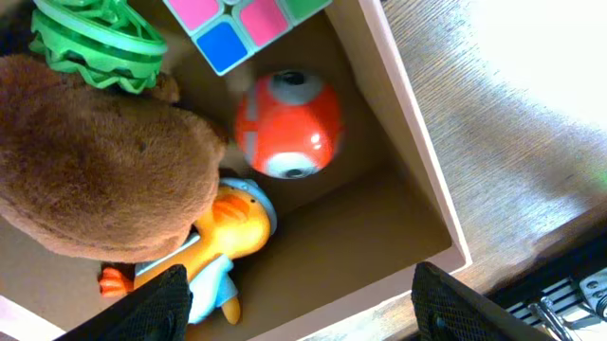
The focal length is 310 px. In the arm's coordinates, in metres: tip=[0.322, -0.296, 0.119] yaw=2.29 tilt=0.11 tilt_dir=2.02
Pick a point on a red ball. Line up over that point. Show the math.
Red ball: at (289, 127)
Where the gripper would land: (288, 168)
Error right in the picture: about 0.001 m
Error up in the picture: about 0.023 m
Picture right, in the arm's axes = (cos(yaw), sin(yaw)) = (cos(2.29), sin(2.29)) = (-0.659, 0.752)
Picture up, in the arm's axes = (-sin(yaw), cos(yaw)) = (-0.752, -0.659)
Move = error right * picture right + error up * picture up = 0.001 * (-0.659, 0.752) + 0.023 * (-0.752, -0.659) = (-0.018, -0.014) m
New position = tip + move = (0.322, -0.296) + (-0.018, -0.014) = (0.304, -0.310) m
Distance to move = sqrt((-0.018)^2 + (-0.014)^2) = 0.023 m
Lined up before moving (within 0.02 m)? 0.023 >= 0.02, so no
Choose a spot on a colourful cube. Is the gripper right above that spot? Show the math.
Colourful cube: at (232, 26)
Where the gripper would land: (288, 168)
Error right in the picture: about -0.022 m
Error up in the picture: about 0.068 m
Picture right, in the arm's axes = (cos(yaw), sin(yaw)) = (cos(2.29), sin(2.29)) = (-0.659, 0.752)
Picture up, in the arm's axes = (-sin(yaw), cos(yaw)) = (-0.752, -0.659)
Move = error right * picture right + error up * picture up = -0.022 * (-0.659, 0.752) + 0.068 * (-0.752, -0.659) = (-0.037, -0.061) m
New position = tip + move = (0.322, -0.296) + (-0.037, -0.061) = (0.285, -0.357) m
Distance to move = sqrt((-0.037)^2 + (-0.061)^2) = 0.071 m
Lined up (within 0.02 m)? 0.071 >= 0.02, so no
